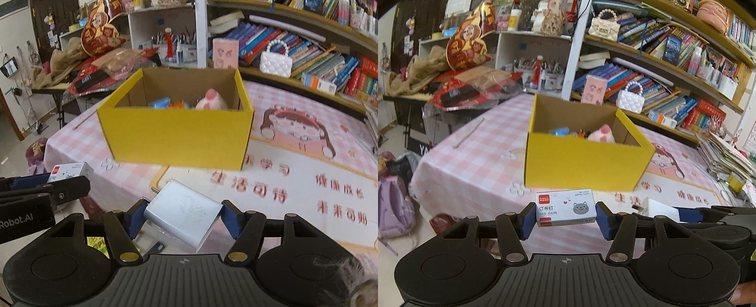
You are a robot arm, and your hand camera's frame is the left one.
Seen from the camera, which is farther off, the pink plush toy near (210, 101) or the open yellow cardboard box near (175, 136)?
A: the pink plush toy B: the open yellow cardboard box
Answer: A
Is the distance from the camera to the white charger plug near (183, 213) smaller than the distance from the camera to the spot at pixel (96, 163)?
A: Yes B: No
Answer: A
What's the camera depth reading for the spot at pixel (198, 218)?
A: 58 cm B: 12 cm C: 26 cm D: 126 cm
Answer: B
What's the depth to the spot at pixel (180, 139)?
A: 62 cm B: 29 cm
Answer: B
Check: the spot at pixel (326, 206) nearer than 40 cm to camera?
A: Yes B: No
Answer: A
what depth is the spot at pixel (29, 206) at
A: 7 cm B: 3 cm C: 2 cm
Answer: A
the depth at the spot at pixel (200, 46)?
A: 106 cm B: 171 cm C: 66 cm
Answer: C
